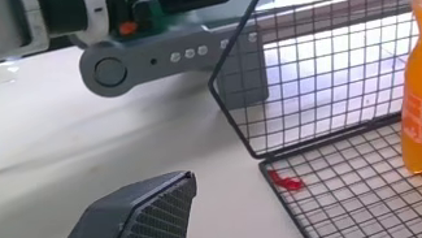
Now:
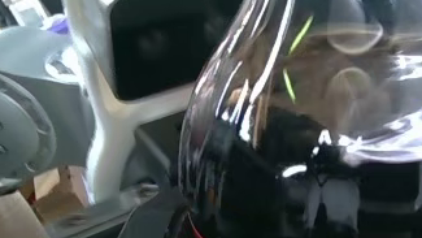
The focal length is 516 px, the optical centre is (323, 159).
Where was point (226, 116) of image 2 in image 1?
moved
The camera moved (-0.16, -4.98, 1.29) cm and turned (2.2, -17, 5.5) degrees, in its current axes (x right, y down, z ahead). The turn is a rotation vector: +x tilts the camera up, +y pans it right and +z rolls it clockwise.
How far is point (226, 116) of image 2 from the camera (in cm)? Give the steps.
Same point in image 1: it moved, so can't triangulate
Depth ≈ 6.8 cm
